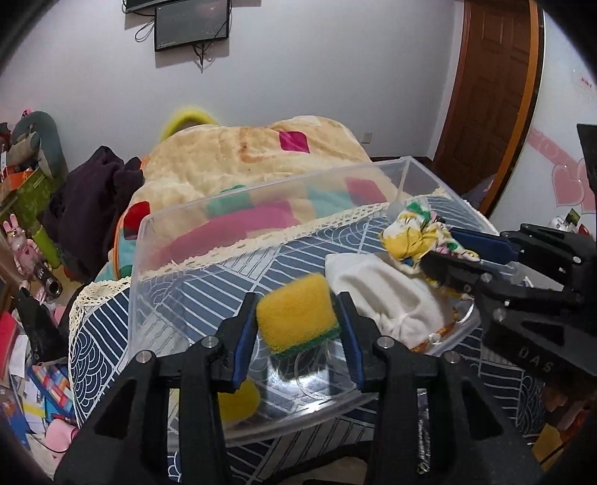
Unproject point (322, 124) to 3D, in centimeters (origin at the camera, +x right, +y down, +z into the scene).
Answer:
(7.7, -38.2, 68.2)

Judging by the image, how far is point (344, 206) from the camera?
0.227 metres

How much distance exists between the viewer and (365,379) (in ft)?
0.202

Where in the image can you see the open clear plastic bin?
(208, 216)

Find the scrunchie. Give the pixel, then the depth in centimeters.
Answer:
(418, 239), 14.2 centimeters

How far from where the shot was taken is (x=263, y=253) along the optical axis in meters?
0.220

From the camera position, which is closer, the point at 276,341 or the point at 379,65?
the point at 276,341

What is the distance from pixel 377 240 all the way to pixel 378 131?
69.24 inches

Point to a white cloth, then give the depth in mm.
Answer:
[384, 294], 138 mm

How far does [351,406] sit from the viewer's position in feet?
0.254

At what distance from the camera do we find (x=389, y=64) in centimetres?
121.4

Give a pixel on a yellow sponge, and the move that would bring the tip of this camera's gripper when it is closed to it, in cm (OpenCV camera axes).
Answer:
(297,315), offset (-0.1, -0.2, -3.2)

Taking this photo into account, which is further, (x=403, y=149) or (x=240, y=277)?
(x=403, y=149)

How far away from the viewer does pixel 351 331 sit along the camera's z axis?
0.085 metres

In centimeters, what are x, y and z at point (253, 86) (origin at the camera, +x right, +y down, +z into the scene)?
(-26.9, -90.9, 110.9)

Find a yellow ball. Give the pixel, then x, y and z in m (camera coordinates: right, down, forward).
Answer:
(238, 401), at (-0.034, 0.089, 0.102)

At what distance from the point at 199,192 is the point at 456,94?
223.4cm

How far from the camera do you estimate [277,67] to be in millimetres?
1066

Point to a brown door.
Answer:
(489, 86)

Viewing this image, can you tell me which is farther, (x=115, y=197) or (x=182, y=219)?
(x=115, y=197)

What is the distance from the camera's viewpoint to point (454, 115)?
1508 millimetres

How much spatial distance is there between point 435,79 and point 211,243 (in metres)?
2.263

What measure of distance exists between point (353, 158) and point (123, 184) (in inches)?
25.40
